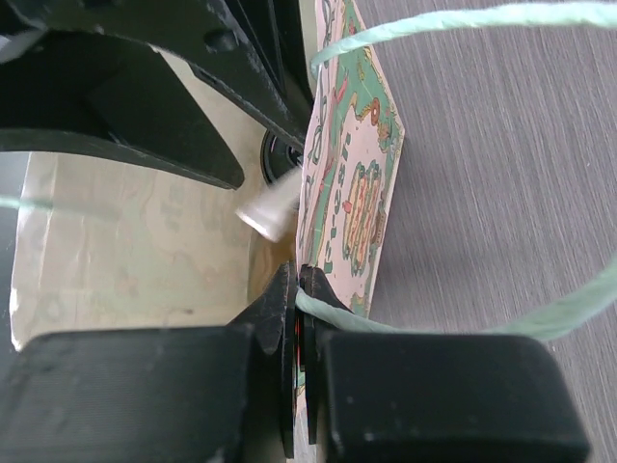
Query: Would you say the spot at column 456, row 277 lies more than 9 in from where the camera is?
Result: yes
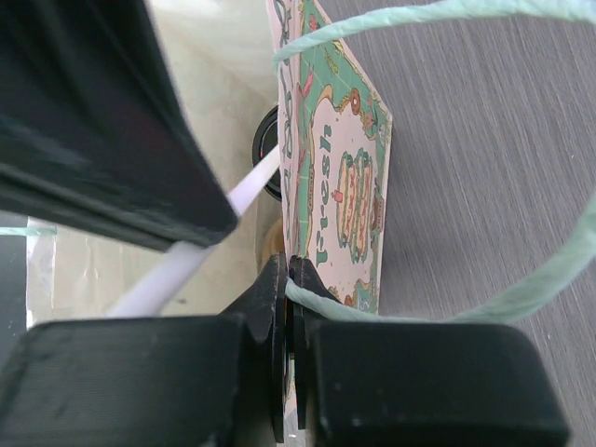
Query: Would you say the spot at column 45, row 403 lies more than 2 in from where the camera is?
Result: no
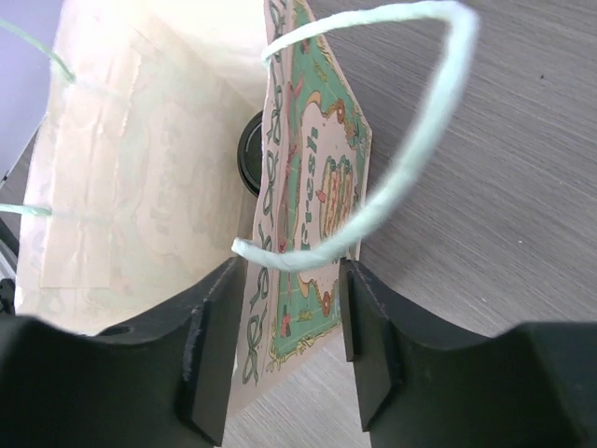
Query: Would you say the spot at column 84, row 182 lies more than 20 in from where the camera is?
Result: no
